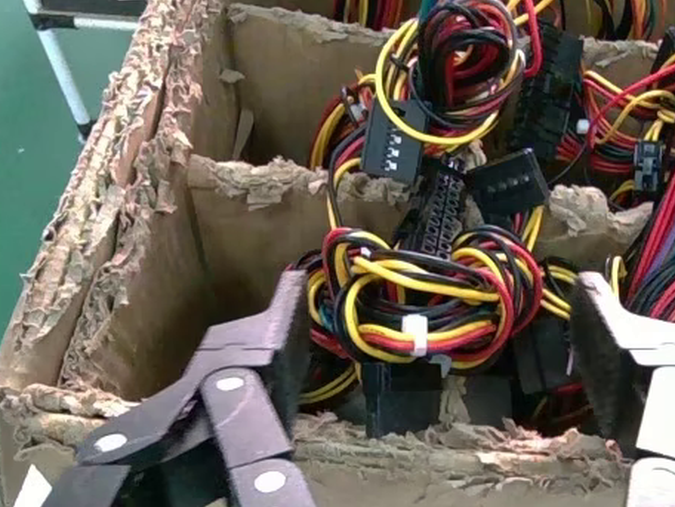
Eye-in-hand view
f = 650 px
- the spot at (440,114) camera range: 191 millimetres
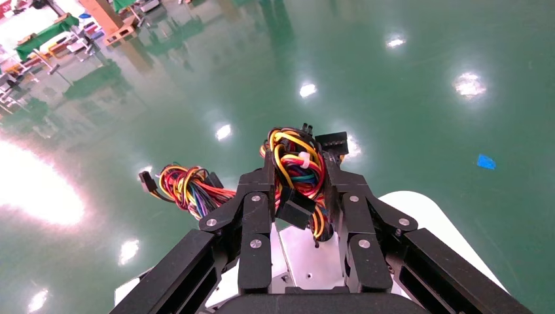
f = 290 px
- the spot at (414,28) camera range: 2028 millimetres
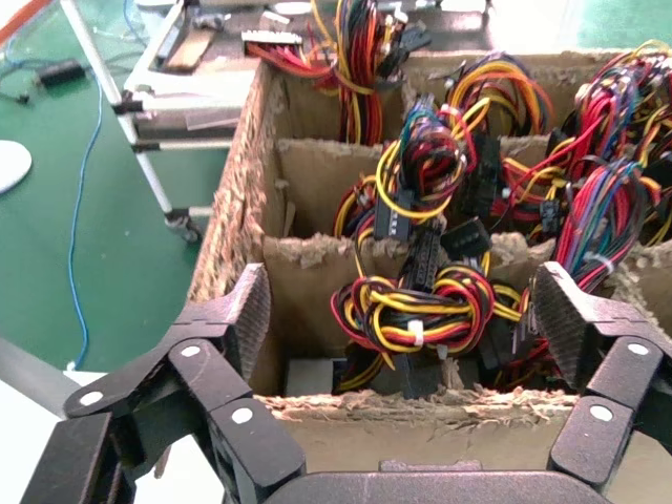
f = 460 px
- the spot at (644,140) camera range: 263 millimetres
